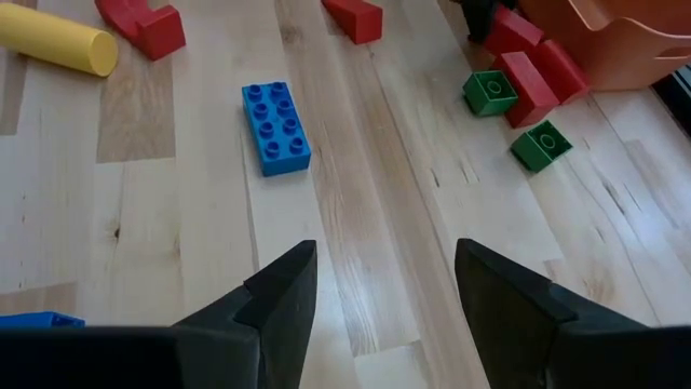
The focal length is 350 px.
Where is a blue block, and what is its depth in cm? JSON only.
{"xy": [284, 151], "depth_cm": 22.9}
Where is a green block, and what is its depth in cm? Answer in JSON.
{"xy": [490, 93], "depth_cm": 29.6}
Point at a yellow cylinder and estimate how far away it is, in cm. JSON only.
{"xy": [46, 37], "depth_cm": 22.0}
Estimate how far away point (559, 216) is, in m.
0.28
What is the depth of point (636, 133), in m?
0.35
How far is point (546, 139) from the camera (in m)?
0.29
